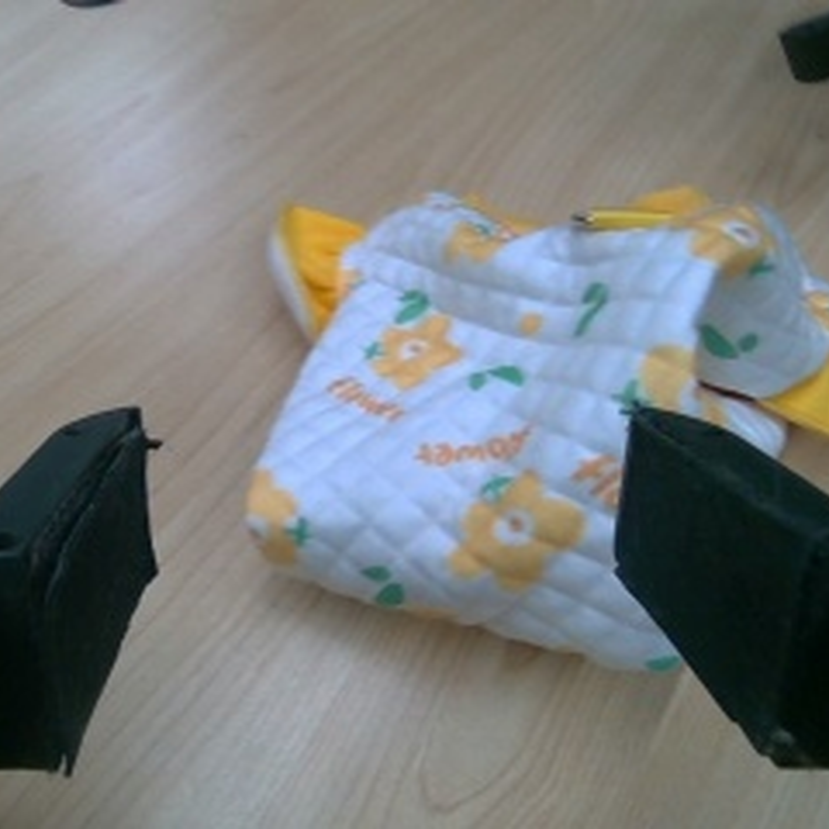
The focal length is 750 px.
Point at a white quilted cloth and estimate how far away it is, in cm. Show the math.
Pixel: (433, 502)
Opposite edges: (453, 619), (616, 234)
Apparent size = √((616 - 453)² + (619 - 234)²) = 418 px
True size ≈ 10.3 cm
Distance from the camera = focal length · true size / apparent size = 750 · 10.3 / 418 = 18.5 cm
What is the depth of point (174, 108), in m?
0.36
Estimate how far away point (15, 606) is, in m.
0.07
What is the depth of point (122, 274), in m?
0.30
